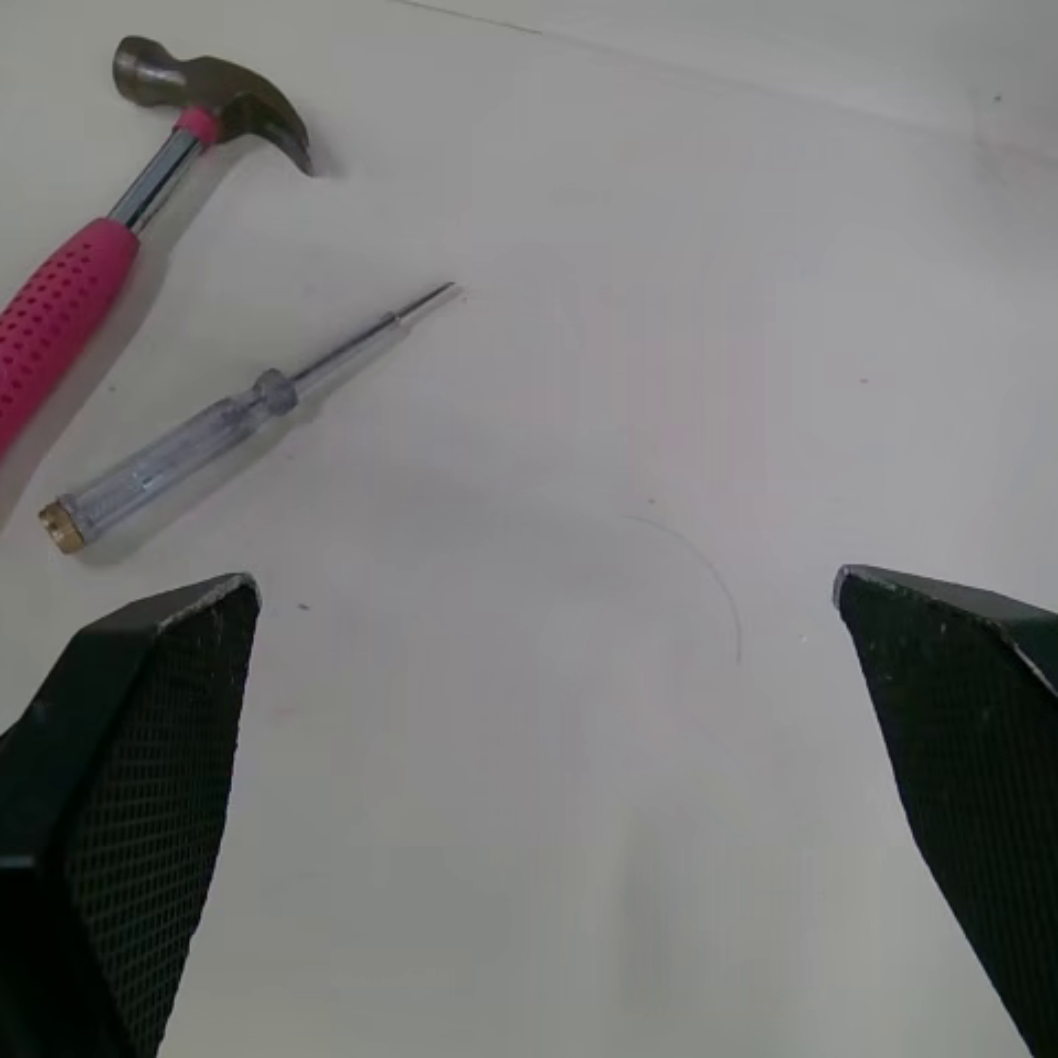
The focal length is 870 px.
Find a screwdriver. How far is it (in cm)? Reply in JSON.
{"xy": [87, 512], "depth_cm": 20.3}
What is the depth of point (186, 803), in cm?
7.6
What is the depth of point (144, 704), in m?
0.068
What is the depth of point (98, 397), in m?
0.228
